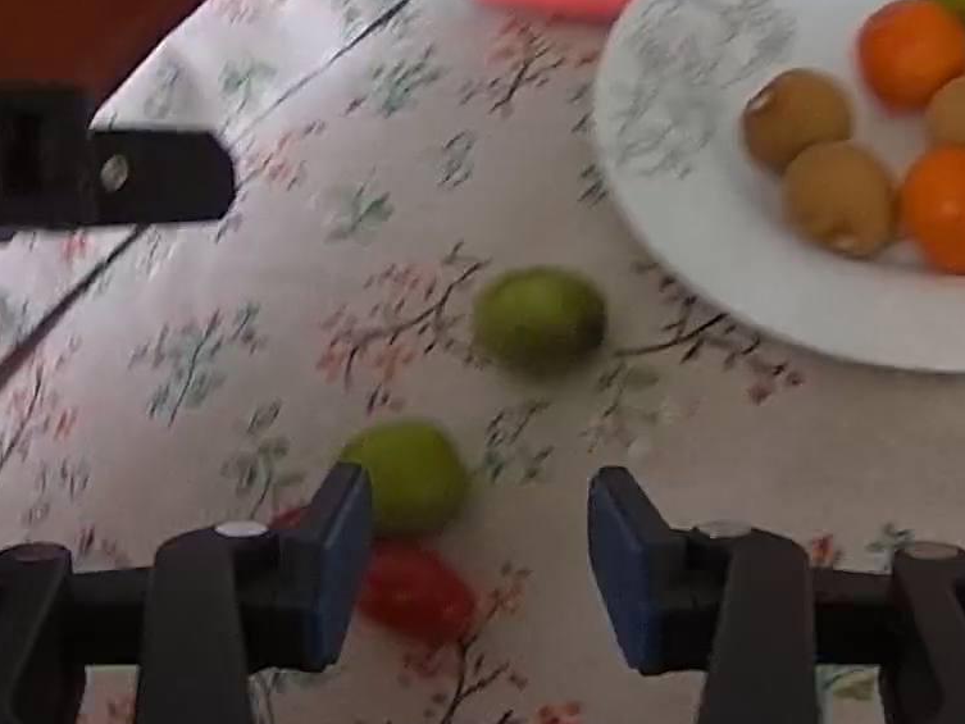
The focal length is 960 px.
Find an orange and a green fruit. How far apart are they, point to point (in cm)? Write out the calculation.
Orange: pixel (950, 203), depth ~ 19.8 cm
Green fruit: pixel (417, 468), depth ~ 21.1 cm
Offset across the image ~ 13.5 cm
Depth offset = 21.1 - 19.8 = 1.3 cm
Total distance = sqrt(offset across the image**2 + depth offset**2) = sqrt(13.5**2 + 1.3**2) = 13.6 cm
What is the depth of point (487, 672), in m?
0.196
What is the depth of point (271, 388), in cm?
27.7
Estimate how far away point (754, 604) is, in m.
0.080
